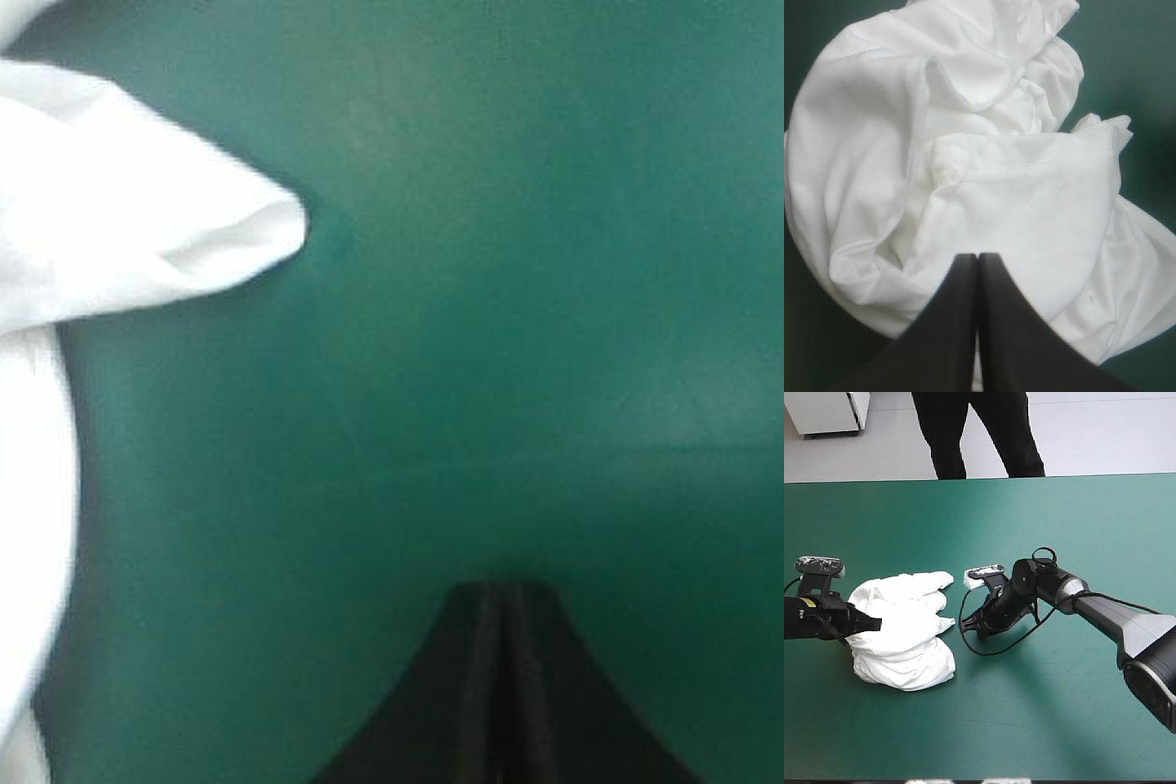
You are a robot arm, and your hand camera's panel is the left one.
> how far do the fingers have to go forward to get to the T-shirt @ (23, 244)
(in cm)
2.7 cm.
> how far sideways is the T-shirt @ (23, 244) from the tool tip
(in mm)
Left 67 mm.
